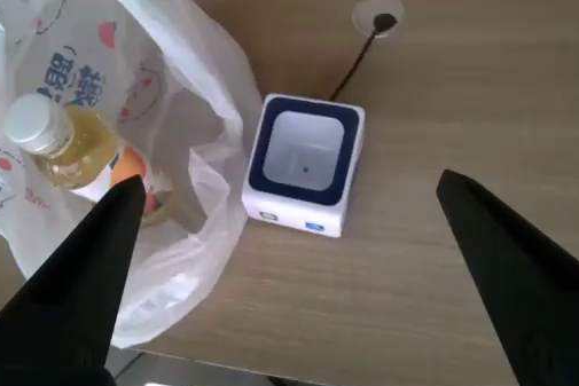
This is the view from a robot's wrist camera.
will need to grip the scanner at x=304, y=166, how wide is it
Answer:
91 mm
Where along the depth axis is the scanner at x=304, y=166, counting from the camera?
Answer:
325 mm
